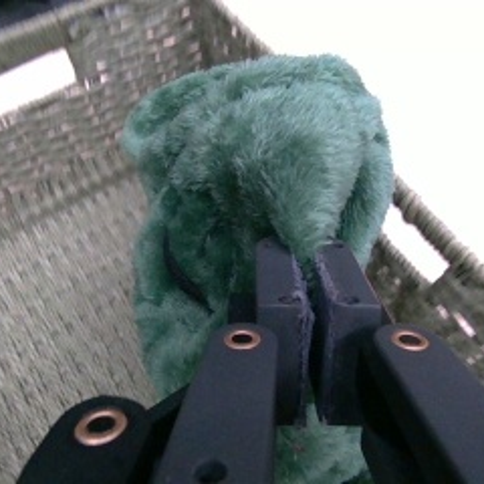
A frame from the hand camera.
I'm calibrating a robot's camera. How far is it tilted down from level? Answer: About 64 deg.
